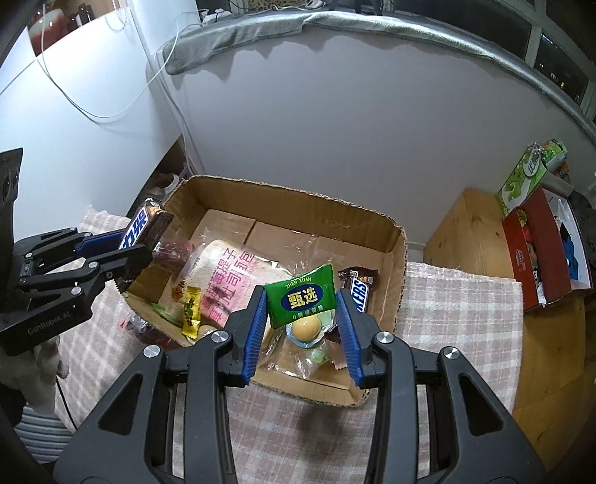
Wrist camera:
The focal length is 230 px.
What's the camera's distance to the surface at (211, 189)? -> 26.3 cm.
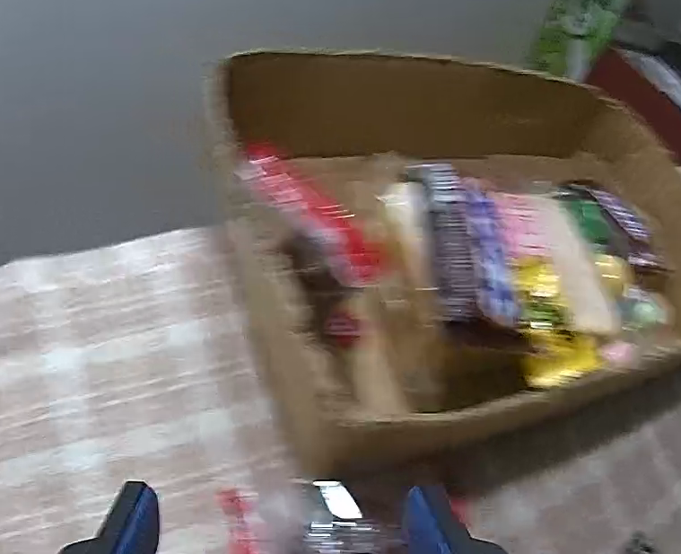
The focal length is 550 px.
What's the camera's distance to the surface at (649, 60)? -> 81.8 cm.
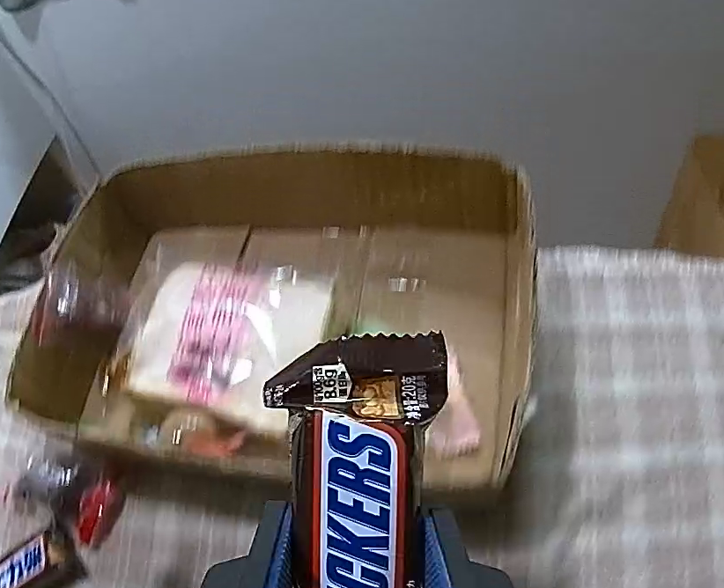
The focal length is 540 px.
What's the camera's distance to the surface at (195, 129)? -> 75.4 cm.
